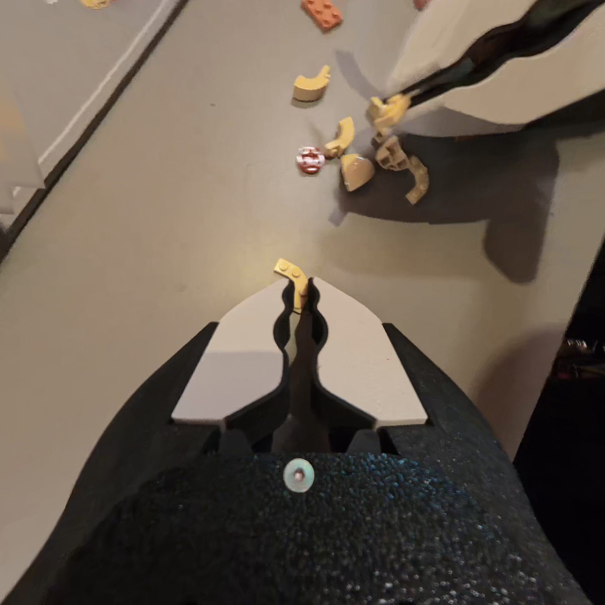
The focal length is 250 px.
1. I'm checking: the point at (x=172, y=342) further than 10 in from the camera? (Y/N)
N
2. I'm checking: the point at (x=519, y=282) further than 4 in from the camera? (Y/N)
Y
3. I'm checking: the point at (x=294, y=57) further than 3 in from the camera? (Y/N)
Y
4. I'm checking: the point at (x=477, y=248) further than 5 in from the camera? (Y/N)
Y
